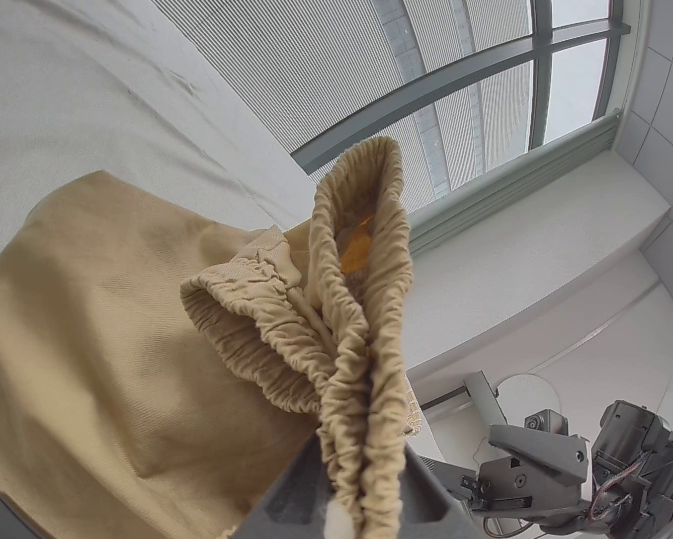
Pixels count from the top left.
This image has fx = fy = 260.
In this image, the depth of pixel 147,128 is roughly 0.281 m.
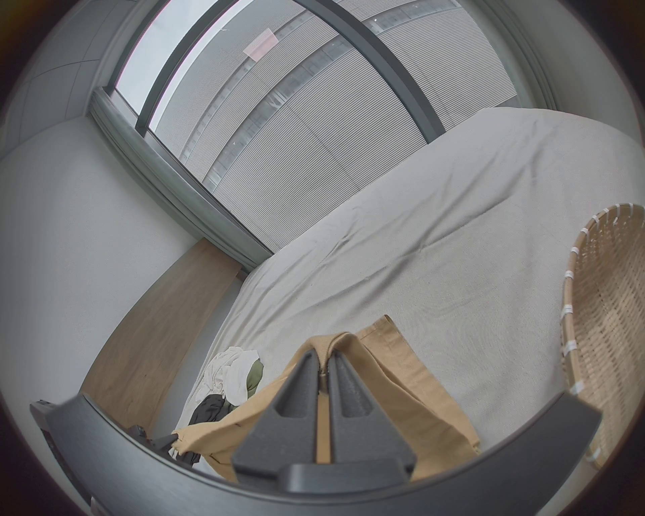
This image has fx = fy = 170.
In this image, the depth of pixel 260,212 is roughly 1.193 m.
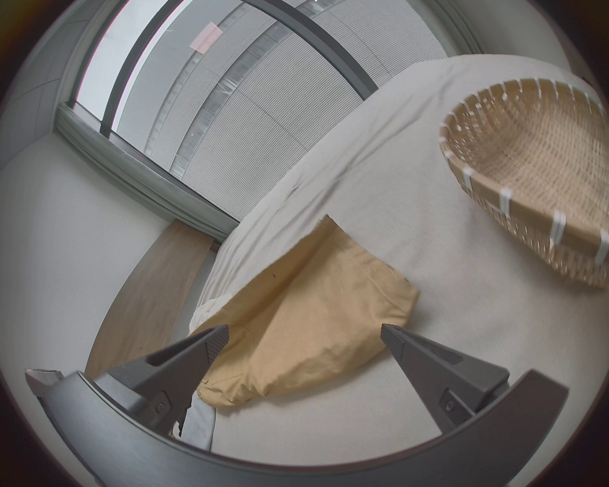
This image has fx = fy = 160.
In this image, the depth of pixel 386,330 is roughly 0.085 m.
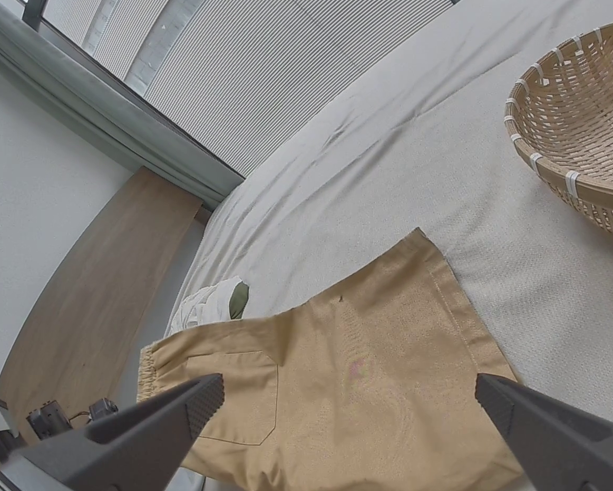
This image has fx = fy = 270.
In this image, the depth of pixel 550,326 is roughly 0.145 m.
